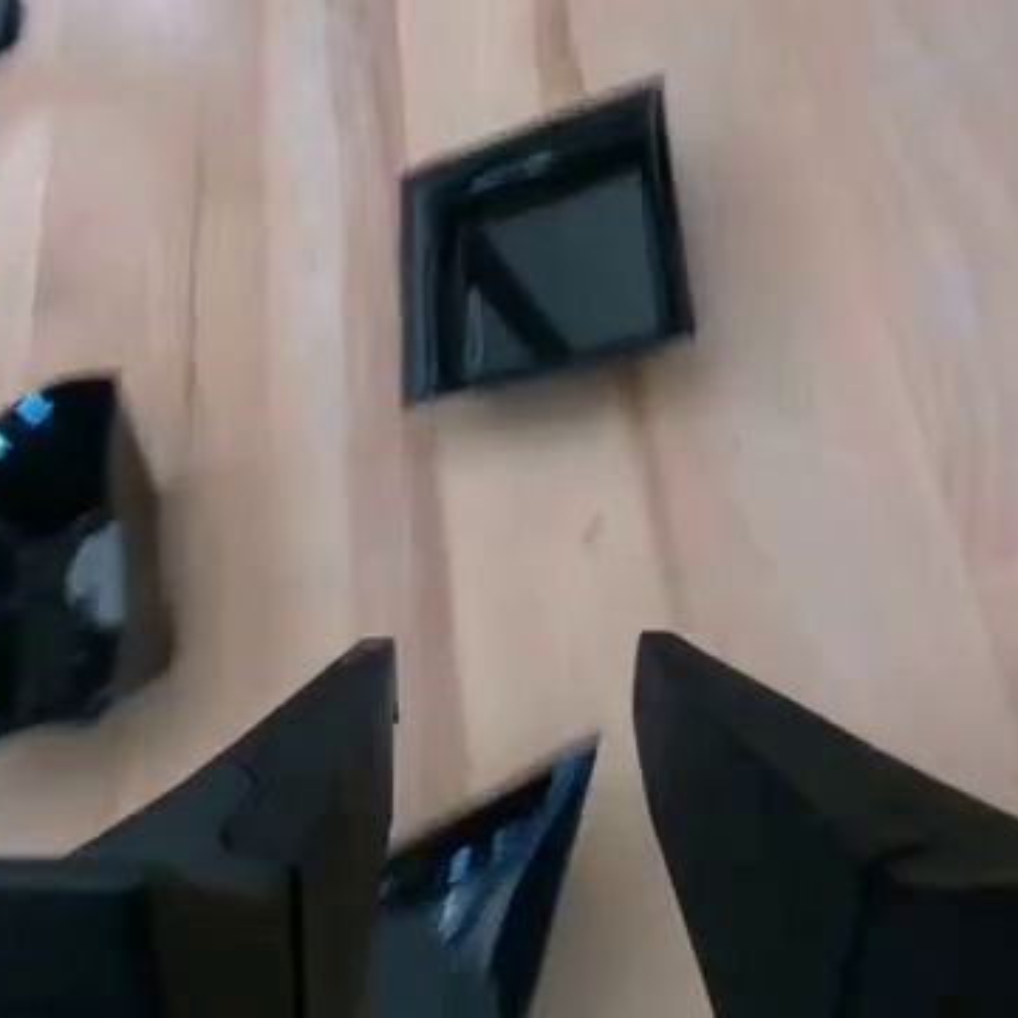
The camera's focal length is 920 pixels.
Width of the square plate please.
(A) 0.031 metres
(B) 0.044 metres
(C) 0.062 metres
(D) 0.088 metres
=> (C) 0.062 metres
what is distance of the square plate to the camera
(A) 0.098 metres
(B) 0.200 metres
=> (B) 0.200 metres
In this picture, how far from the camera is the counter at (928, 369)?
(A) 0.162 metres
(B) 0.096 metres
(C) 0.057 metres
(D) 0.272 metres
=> (A) 0.162 metres
